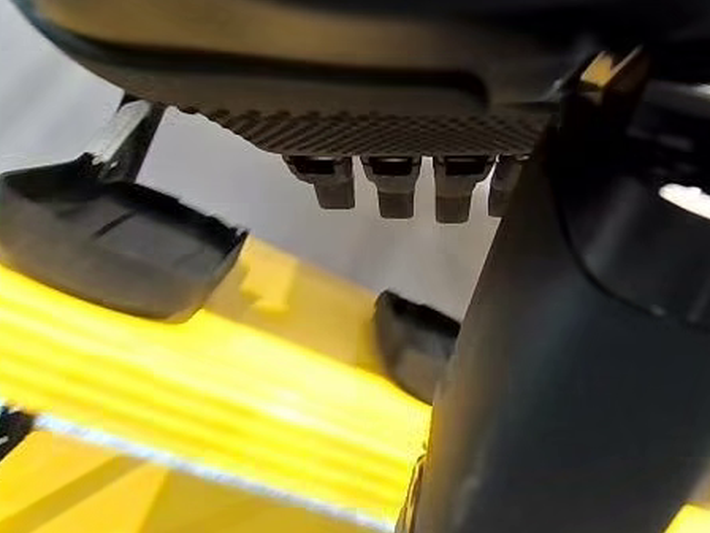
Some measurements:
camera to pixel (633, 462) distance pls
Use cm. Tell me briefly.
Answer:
Depth: 6.0 centimetres.
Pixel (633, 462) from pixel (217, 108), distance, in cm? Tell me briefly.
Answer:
About 7.5 centimetres.
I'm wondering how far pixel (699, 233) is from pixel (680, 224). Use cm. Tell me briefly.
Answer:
About 0.2 centimetres apart.
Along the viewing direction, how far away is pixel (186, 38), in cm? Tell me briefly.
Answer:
Around 5.6 centimetres.
